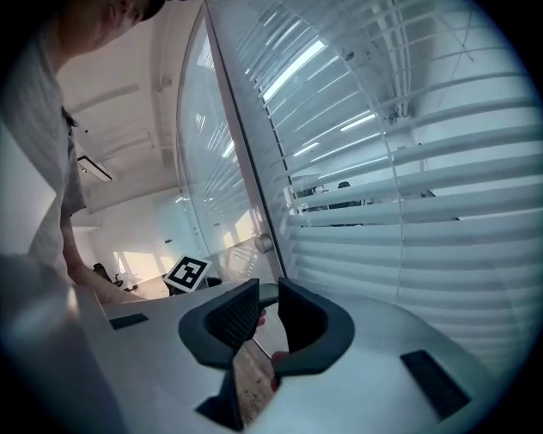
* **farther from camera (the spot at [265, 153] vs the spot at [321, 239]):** The spot at [265, 153].
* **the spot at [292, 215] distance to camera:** 0.199 meters.
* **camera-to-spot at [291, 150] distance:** 0.165 meters.
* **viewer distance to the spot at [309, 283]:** 0.206 meters.
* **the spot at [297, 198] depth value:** 0.183 meters.
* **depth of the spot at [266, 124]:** 0.182 meters.
